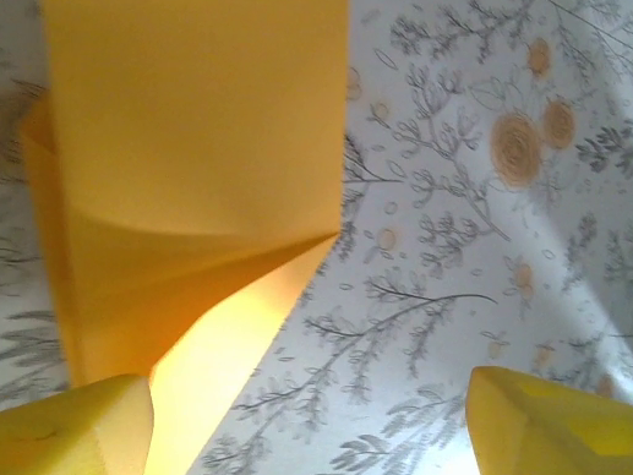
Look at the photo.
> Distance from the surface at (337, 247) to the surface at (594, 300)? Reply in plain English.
The actual distance between the surface at (594, 300) and the surface at (337, 247) is close to 19 cm.
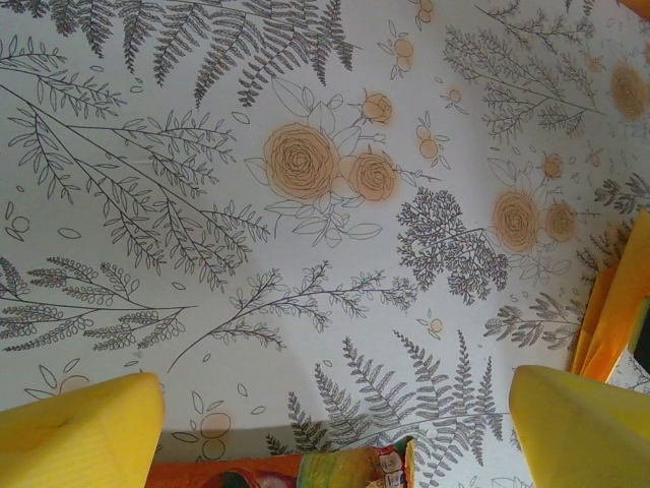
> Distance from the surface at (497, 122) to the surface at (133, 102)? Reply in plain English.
The actual distance between the surface at (133, 102) and the surface at (497, 122) is close to 21 cm.
